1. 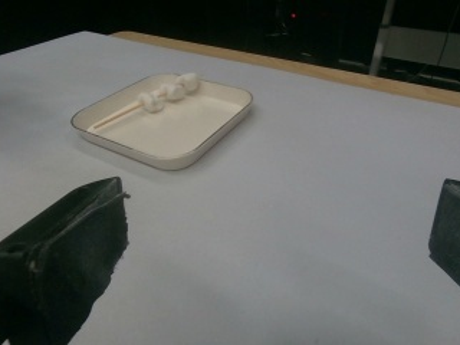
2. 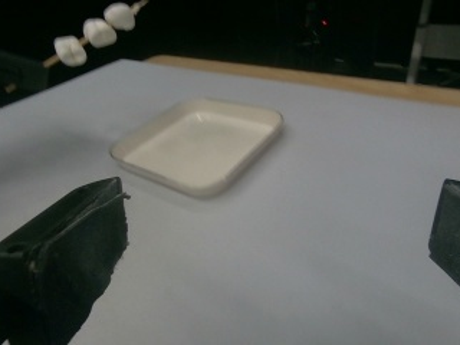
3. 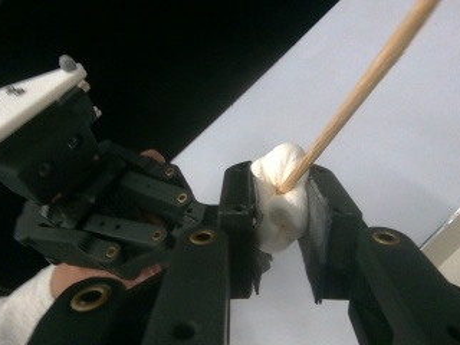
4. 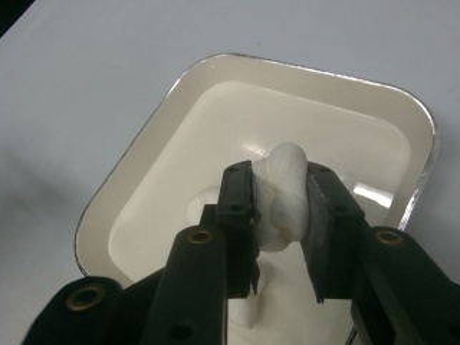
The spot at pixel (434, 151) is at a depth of 5 inches.
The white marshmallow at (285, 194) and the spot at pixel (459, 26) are 6 inches apart.
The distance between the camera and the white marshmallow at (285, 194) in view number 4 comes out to 4 inches.
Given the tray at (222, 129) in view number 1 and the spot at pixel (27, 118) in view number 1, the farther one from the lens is the spot at pixel (27, 118) in view number 1.
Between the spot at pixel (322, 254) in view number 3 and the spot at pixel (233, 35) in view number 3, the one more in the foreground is the spot at pixel (322, 254) in view number 3.
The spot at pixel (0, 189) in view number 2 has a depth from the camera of 13 inches.
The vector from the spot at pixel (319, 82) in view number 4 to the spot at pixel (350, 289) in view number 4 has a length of 5 inches.
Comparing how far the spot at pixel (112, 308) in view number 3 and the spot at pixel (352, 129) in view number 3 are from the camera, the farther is the spot at pixel (352, 129) in view number 3.
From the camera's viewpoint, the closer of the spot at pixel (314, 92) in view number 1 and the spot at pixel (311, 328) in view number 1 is the spot at pixel (311, 328) in view number 1.
